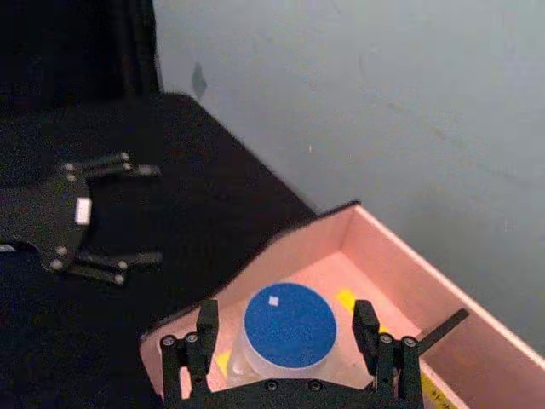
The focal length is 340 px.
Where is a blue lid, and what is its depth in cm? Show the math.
Location: (290, 328)
Endpoints: (243, 325), (335, 325)
Size in the image = 335 - 243 = 92 px
Real size ~ 5.1 cm
Depth = focal length * real size / size in the image = 340 * 5.1 / 92 = 18.8 cm
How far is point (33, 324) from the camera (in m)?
0.313
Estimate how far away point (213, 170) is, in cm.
52.4
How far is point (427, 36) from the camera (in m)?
0.271
